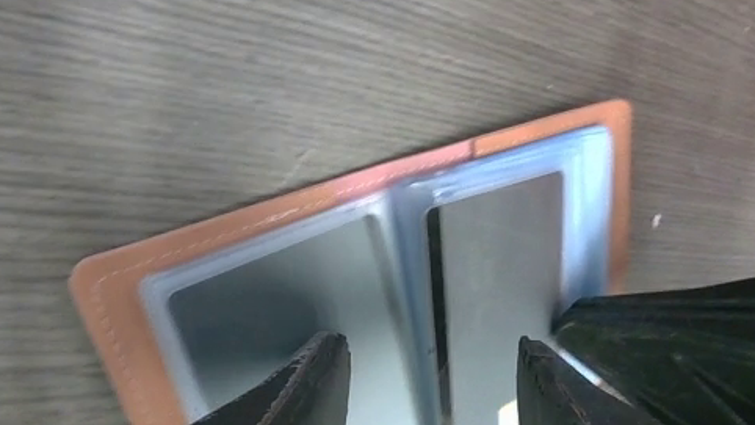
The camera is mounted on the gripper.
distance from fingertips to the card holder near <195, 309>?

5.5cm.

